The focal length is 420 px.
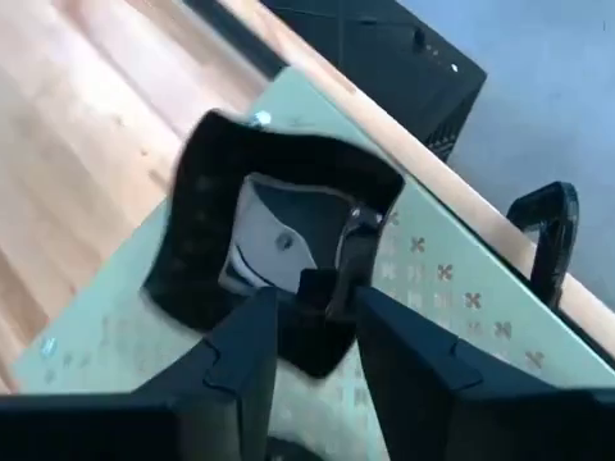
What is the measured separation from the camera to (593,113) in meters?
1.105

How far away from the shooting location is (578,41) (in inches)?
44.30

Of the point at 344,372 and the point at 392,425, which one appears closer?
the point at 392,425

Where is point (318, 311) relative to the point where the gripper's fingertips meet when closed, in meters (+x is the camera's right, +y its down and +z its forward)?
(0.000, 0.013, 0.052)

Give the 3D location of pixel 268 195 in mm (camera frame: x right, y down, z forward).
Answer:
(-18, -16, 188)

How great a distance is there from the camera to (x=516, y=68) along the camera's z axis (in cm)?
115.3

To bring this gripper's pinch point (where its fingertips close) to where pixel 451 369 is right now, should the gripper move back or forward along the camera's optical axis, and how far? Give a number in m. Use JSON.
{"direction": "back", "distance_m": 0.045}

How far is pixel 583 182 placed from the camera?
43.13 inches

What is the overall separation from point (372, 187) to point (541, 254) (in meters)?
0.172

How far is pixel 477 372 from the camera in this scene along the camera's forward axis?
0.064 meters

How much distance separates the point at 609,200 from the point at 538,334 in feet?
3.700

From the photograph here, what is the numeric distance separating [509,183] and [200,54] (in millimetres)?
977

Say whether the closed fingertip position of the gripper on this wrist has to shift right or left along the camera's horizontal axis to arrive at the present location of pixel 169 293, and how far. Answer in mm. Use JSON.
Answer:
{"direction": "left", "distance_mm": 62}

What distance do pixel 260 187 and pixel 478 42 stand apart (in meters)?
1.215

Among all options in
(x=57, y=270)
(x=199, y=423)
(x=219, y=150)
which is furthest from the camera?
(x=57, y=270)

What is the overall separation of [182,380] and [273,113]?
0.137 m

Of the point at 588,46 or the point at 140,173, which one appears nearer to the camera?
the point at 140,173

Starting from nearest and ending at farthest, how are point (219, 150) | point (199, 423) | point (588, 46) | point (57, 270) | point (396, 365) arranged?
point (199, 423)
point (396, 365)
point (219, 150)
point (57, 270)
point (588, 46)

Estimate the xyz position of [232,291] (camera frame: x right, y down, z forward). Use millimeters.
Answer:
(-33, 27, 183)

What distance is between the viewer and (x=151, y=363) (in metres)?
0.211

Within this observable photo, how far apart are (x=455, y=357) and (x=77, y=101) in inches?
18.15

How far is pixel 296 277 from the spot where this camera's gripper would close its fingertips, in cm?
7.6

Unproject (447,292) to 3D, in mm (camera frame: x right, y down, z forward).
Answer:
(59, 26, 180)

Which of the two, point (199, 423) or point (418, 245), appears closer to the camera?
point (199, 423)

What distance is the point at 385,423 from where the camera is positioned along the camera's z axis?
0.087 meters

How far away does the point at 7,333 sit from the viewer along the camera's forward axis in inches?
16.29

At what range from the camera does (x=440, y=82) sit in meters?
0.681
